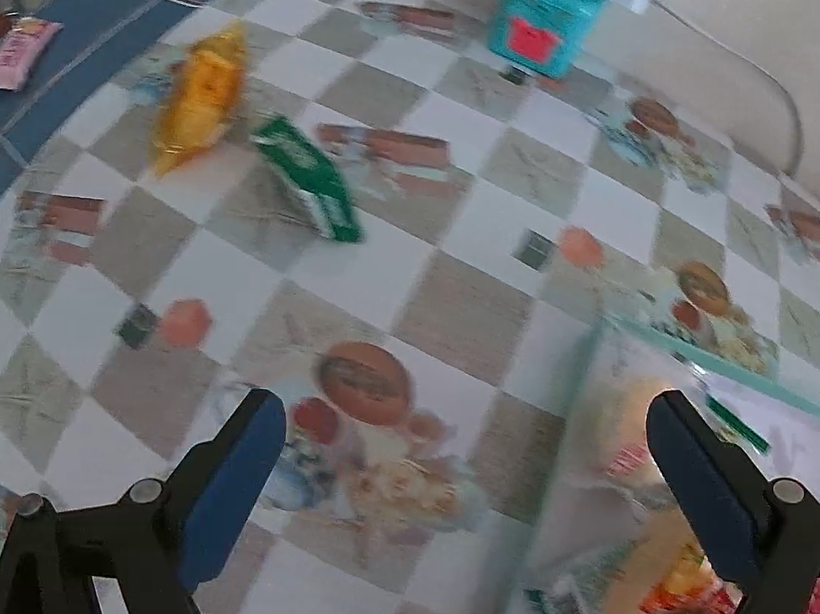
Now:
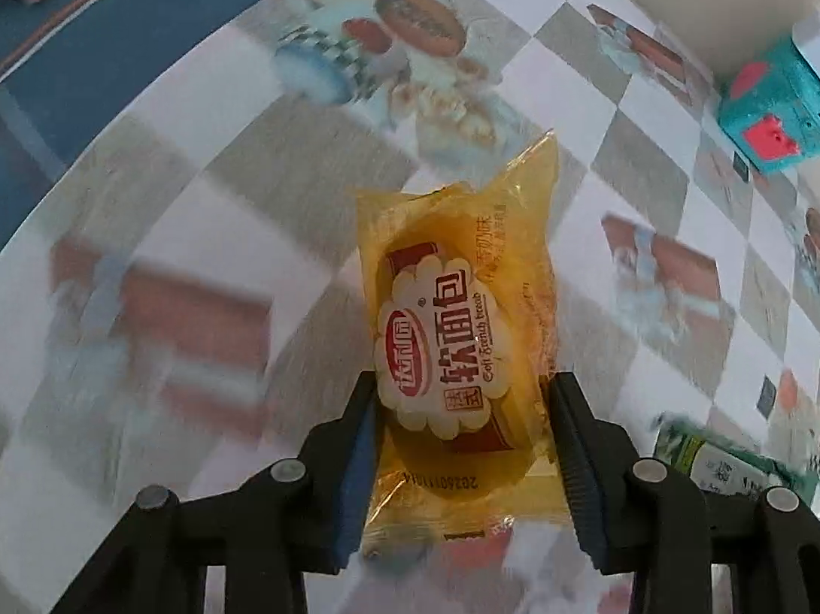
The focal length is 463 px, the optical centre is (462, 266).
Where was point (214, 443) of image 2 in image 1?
[67, 267]
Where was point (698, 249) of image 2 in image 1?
[423, 134]
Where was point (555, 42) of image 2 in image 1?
[312, 34]
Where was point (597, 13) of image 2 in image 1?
[364, 6]
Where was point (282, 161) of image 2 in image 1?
[122, 139]
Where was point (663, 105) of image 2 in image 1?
[413, 48]
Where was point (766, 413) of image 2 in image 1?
[536, 264]
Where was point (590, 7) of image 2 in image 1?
[358, 4]
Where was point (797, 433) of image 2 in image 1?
[612, 292]
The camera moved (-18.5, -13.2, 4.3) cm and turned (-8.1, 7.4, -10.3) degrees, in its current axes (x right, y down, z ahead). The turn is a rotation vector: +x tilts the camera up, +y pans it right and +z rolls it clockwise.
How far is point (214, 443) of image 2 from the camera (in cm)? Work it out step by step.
In image 1: (67, 267)
Lens distortion: too large to triangulate
Depth ≈ 13.0 cm
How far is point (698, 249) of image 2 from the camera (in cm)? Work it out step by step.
In image 1: (423, 134)
Lens distortion: too large to triangulate
Depth ≈ 25.1 cm
